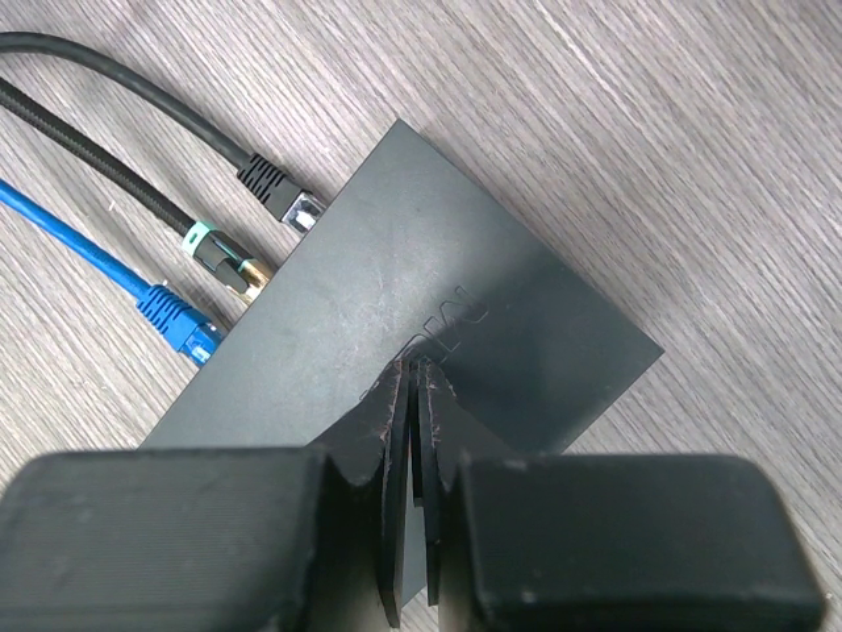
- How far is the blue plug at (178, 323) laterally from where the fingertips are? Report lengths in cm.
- Roughly 7.9 cm left for the blue plug at (178, 323).
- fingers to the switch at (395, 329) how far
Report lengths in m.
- roughly 0.015 m
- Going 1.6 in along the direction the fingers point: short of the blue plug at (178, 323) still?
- No.
